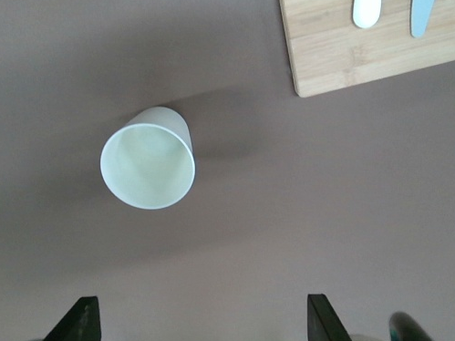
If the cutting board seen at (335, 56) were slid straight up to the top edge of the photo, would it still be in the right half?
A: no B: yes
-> B
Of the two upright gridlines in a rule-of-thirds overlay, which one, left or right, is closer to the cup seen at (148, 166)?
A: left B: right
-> A
